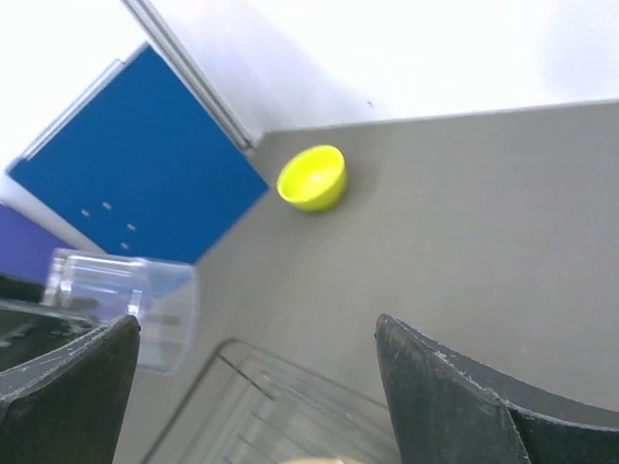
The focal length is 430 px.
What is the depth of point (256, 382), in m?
0.567
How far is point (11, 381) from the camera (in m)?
0.088
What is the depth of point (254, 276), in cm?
68.8
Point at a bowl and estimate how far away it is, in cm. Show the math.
Position in the image: (313, 180)
Opposite edges: (276, 186), (346, 173)
Size in the image = sqrt((346 - 276)**2 + (186 - 173)**2) = 71 px
True size ~ 11.4 cm
Distance from the camera = focal length * true size / size in the image = 430 * 11.4 / 71 = 69.0 cm
